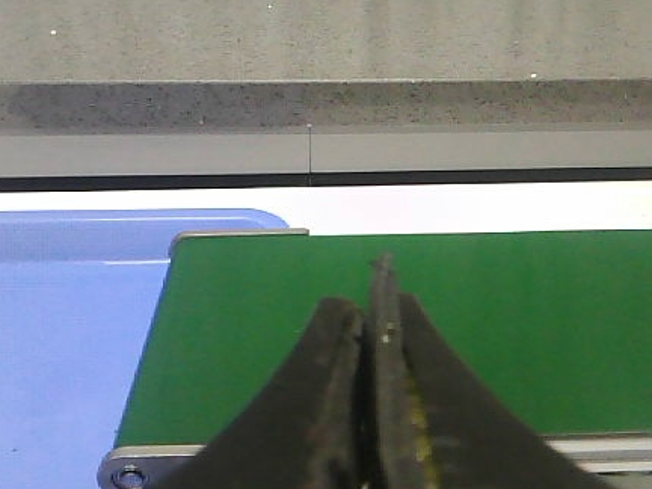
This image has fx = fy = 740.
Q1. Looking at this photo, what's the depth of the spot at pixel column 483, row 109?
A1. Roughly 56.7 centimetres.

Q2. Compute the depth of the spot at pixel column 415, row 23 in camera coordinates.
A2. Roughly 67.3 centimetres.

Q3. At what distance from the camera does the spot at pixel column 198, row 135 appear?
A3. Roughly 58.4 centimetres.

Q4. Depth estimate for the spot at pixel column 578, row 289, please.
A4. Roughly 39.0 centimetres.

Q5. Find the depth of the spot at pixel column 107, row 202.
A5. Roughly 59.1 centimetres.

